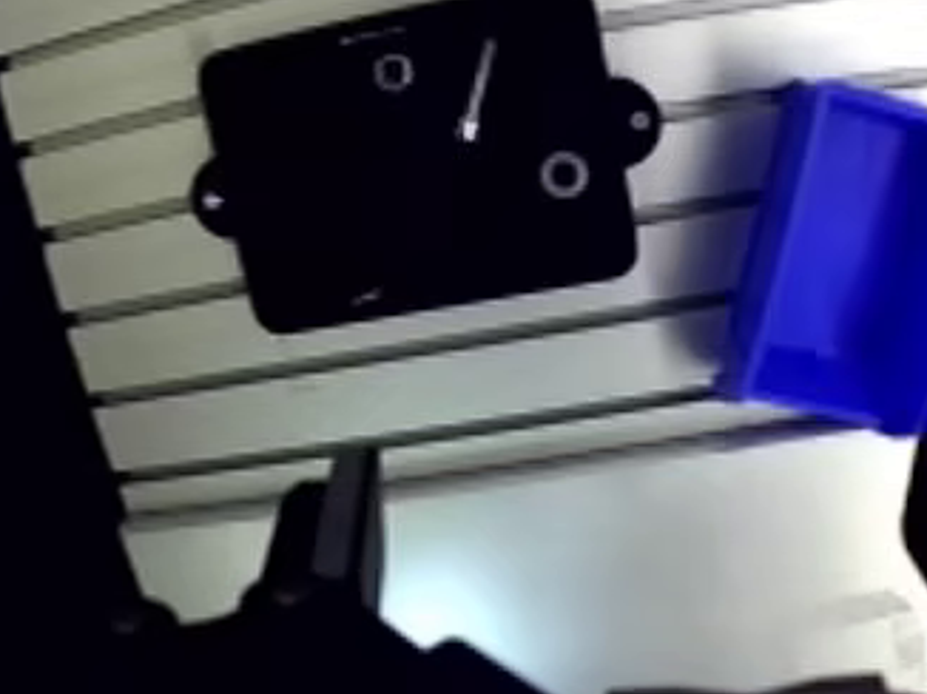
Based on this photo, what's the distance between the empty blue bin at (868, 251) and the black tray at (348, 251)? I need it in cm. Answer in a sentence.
My estimate is 26.9 centimetres.

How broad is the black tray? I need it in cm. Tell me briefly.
Roughly 15.2 centimetres.

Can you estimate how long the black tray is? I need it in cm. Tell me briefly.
24.2 centimetres or so.

